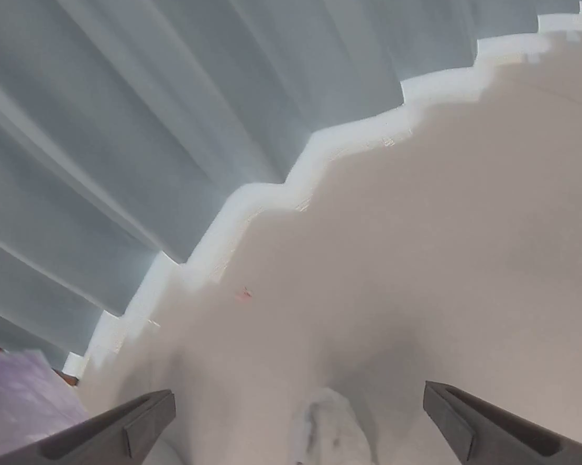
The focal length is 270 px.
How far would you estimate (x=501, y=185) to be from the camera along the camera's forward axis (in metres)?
0.277

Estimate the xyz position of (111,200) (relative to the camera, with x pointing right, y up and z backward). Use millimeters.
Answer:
(-265, 53, -361)

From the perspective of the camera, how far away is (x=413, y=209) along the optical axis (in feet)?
1.053

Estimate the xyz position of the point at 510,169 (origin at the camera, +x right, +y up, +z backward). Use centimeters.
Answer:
(27.9, 8.8, -28.5)

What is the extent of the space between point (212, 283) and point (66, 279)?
27.8cm

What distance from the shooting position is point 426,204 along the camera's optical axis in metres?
0.316

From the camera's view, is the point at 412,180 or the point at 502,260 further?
the point at 412,180

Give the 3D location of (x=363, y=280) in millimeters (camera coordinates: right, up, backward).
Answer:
(82, -53, -293)

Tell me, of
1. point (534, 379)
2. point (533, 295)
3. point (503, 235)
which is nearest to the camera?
point (534, 379)

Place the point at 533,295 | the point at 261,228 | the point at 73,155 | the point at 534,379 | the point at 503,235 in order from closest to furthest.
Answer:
the point at 534,379
the point at 533,295
the point at 503,235
the point at 73,155
the point at 261,228

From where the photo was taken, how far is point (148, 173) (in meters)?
0.403

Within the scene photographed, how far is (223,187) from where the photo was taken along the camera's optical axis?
51.1 cm

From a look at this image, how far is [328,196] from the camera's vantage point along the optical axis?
41.7 cm

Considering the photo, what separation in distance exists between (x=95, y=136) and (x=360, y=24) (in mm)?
417

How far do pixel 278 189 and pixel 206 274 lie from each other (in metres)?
0.200

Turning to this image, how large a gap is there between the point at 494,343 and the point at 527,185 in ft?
0.670

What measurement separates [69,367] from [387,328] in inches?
29.00

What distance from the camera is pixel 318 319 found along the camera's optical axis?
0.292 metres

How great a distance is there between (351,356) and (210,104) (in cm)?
37.8

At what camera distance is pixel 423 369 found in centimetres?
20.1

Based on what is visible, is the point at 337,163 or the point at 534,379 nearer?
the point at 534,379

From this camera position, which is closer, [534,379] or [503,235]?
[534,379]

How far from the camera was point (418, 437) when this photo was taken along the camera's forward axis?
0.542 feet
